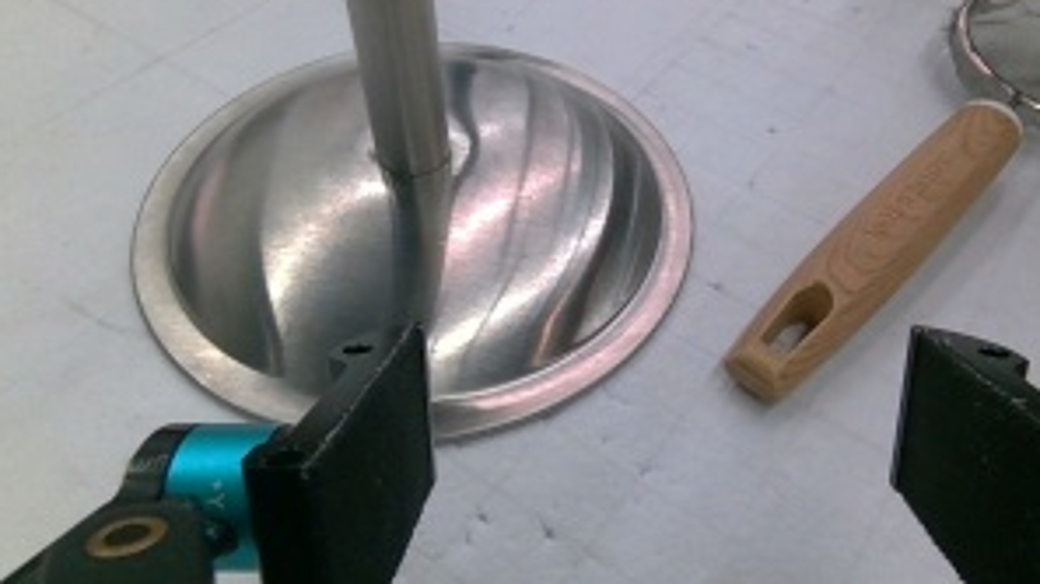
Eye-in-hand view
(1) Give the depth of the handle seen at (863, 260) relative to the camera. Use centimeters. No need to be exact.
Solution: 19
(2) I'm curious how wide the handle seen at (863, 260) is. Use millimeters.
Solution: 21
